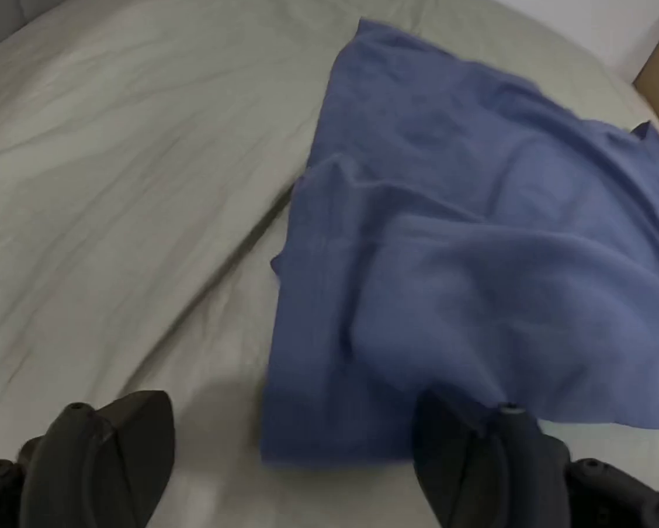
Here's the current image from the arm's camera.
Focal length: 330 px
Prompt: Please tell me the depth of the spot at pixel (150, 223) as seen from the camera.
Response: 14.6 cm

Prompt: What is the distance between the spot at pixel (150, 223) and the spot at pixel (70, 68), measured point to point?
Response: 22.7 cm

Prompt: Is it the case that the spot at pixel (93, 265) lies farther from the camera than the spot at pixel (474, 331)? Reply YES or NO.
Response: NO

